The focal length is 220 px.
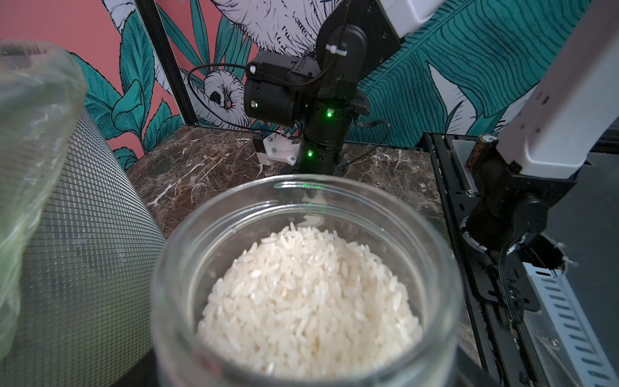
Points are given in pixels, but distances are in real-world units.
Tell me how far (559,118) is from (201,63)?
0.732 meters

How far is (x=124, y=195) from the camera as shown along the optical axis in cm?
20.4

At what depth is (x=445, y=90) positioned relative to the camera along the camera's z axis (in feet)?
1.653

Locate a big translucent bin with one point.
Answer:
(84,251)

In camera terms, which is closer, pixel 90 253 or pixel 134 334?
pixel 90 253

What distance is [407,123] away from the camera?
57.3cm

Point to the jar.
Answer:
[301,201]

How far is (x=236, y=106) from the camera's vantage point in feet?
2.248

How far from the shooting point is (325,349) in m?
0.066

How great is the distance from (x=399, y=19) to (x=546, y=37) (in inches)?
18.67

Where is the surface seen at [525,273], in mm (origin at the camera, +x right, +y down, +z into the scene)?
(319, 116, 311)

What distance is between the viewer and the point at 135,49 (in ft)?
1.837

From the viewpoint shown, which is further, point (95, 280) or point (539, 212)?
point (539, 212)

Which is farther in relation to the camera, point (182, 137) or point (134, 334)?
point (182, 137)

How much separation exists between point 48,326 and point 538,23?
749mm

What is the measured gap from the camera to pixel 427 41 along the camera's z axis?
17.96 inches

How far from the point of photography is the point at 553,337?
25.6cm

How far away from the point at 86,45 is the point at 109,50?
4.5cm

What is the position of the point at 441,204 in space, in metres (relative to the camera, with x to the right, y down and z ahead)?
(0.261, 0.030, 0.412)
